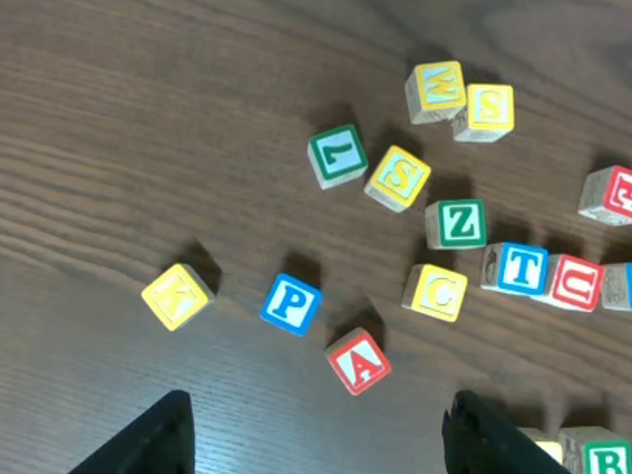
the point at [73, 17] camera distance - 34.6 cm
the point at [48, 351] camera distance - 32.6 cm
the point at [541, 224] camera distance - 35.0 cm
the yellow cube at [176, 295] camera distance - 30.4 cm
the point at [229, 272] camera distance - 33.6 cm
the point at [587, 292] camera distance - 31.7 cm
